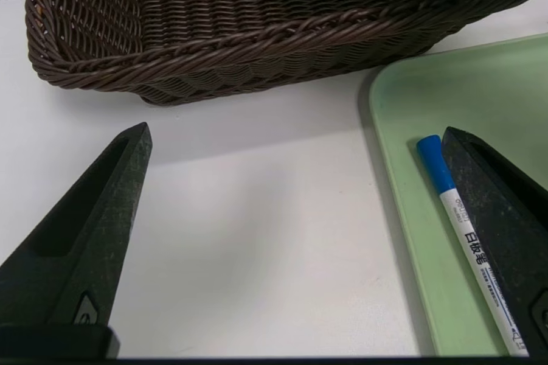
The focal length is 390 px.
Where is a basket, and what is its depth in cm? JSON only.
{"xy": [180, 16], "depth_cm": 33.3}
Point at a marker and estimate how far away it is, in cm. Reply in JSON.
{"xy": [429, 145], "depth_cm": 26.0}
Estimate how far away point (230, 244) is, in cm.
26.8
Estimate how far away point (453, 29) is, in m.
0.26
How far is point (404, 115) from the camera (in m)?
0.29
